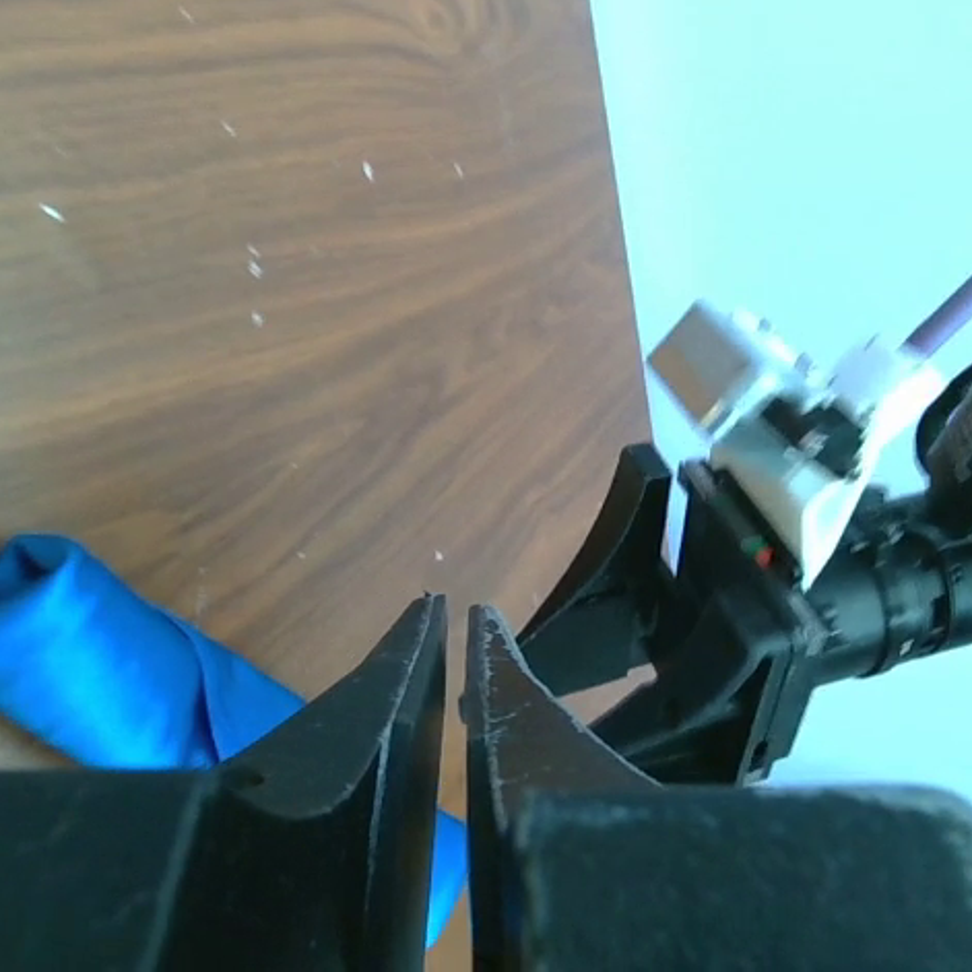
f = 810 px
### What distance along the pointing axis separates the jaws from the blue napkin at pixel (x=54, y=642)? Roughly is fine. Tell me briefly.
It's 3 cm.

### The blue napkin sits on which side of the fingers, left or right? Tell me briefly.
Left, as far as I can tell.

